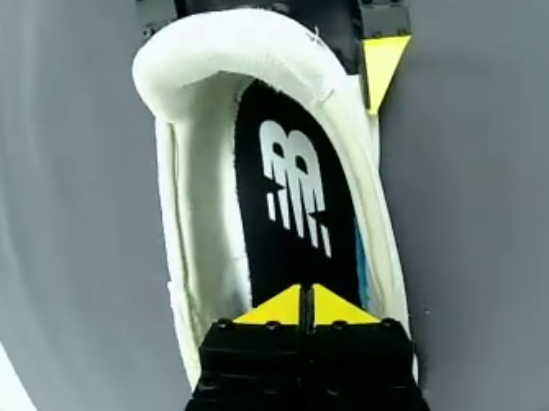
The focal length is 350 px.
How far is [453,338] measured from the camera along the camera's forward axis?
18.5cm

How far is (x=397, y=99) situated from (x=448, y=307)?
126 mm

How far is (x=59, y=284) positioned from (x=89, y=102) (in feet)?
0.520

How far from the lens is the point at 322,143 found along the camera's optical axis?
0.436 feet

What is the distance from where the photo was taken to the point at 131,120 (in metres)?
0.204

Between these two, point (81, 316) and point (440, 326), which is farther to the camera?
point (81, 316)

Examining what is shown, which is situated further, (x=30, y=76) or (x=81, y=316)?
(x=81, y=316)

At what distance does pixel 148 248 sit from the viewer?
0.720 feet

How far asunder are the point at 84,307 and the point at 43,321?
3.30 inches

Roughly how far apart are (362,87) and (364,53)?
0.021 m

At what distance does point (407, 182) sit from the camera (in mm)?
173

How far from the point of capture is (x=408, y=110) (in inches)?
6.50

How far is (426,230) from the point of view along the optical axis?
0.577ft

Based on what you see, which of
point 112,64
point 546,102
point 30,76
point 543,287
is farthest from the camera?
point 30,76

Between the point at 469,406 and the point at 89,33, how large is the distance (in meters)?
0.387

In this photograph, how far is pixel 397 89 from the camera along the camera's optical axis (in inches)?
6.47

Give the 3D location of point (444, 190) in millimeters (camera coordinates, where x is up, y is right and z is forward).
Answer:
(6, 91, 169)

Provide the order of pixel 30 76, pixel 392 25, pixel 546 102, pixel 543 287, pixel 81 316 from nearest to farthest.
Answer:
pixel 392 25 → pixel 546 102 → pixel 543 287 → pixel 30 76 → pixel 81 316

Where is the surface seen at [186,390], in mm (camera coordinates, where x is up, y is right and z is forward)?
(-150, -73, 243)

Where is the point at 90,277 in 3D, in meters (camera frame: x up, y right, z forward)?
(-0.060, -0.145, 0.241)

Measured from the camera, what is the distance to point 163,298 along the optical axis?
8.89 inches

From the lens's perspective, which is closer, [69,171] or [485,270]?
[485,270]

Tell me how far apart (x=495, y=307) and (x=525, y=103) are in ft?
0.406
